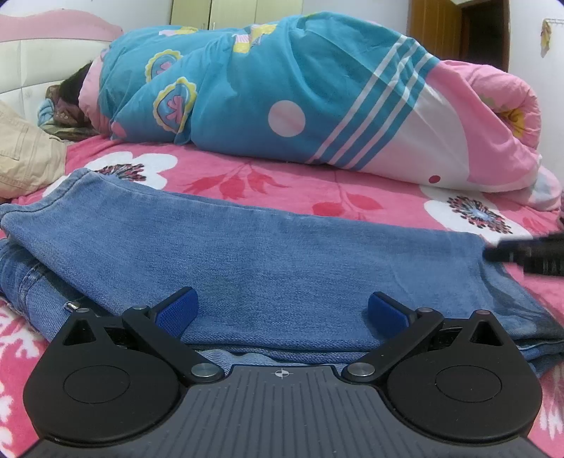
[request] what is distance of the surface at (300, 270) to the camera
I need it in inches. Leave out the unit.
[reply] 7.0
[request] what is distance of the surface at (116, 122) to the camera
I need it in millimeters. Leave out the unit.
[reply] 457
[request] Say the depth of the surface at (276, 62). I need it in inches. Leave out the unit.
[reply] 13.9
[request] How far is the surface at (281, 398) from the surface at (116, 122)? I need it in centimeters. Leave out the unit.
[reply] 61.2
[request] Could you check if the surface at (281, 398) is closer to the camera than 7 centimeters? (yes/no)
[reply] Yes
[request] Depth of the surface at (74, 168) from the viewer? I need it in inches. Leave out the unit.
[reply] 14.4
